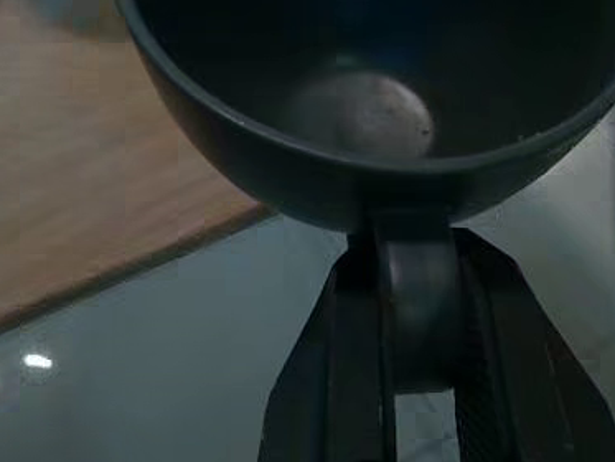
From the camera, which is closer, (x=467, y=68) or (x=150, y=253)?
(x=467, y=68)

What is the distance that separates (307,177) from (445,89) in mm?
80

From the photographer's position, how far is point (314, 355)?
7.7cm

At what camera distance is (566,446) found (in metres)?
0.068

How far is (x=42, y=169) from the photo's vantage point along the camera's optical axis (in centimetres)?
22.6

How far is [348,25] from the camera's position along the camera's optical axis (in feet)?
0.520

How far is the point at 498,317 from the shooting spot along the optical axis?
8.1 cm

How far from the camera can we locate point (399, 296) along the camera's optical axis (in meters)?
0.084

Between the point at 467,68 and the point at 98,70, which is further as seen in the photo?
the point at 98,70

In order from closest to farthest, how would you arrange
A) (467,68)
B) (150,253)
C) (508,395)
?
(508,395), (467,68), (150,253)

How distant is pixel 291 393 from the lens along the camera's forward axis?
75 mm

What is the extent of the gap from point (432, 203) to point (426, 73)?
0.076 metres

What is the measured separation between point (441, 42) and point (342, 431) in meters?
0.114

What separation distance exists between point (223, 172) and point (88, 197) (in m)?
0.128

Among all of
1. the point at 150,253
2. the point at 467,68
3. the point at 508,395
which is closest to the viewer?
the point at 508,395

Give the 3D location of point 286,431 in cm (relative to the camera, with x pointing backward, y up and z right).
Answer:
(-7.1, -2.1, -0.2)

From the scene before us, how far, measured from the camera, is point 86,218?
21.8 cm

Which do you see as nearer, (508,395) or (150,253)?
(508,395)

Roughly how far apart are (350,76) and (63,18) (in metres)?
0.156

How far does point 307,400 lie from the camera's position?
0.234 feet

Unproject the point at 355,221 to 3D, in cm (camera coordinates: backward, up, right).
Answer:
(-10.1, 0.1, 0.7)

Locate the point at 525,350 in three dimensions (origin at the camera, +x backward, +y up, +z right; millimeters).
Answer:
(-76, -14, 25)

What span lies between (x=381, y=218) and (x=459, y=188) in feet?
0.038
